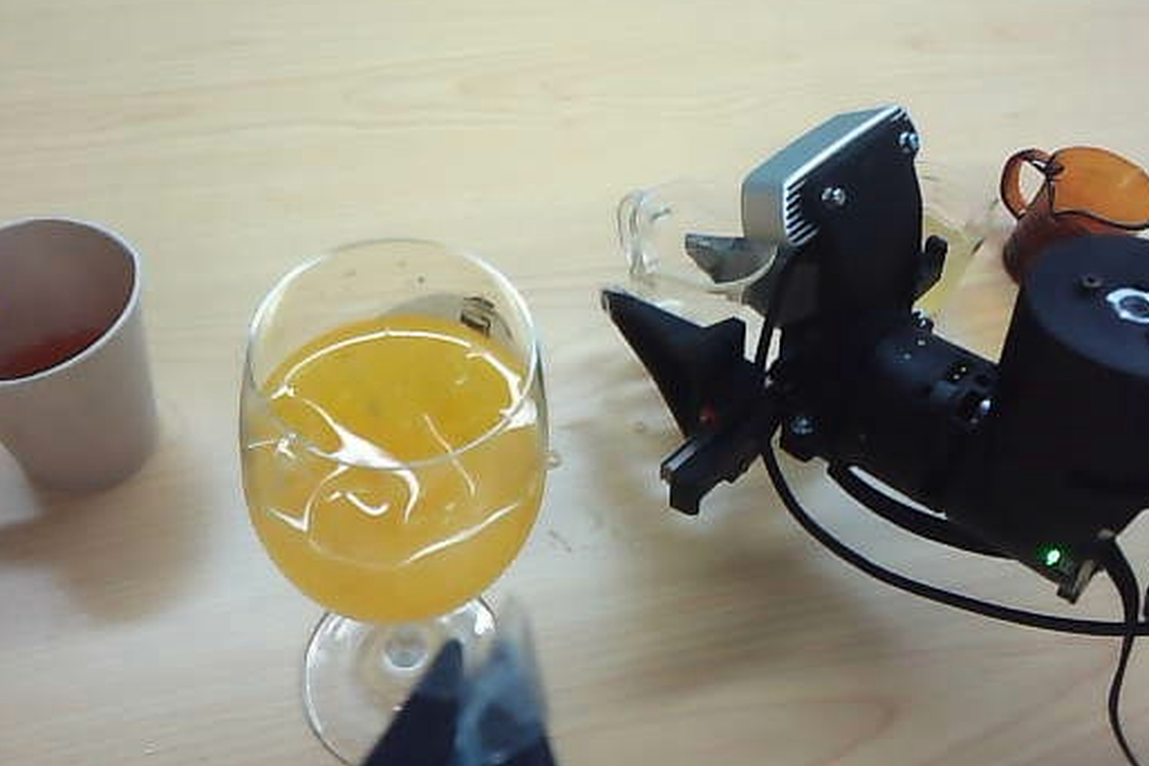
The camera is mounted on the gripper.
If someone looks at this photo as it is, which side, right or left, should they search for the orange juice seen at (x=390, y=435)?

left

To slide the orange juice to the nearest side edge of the photo, which way should it move, left or right?

left

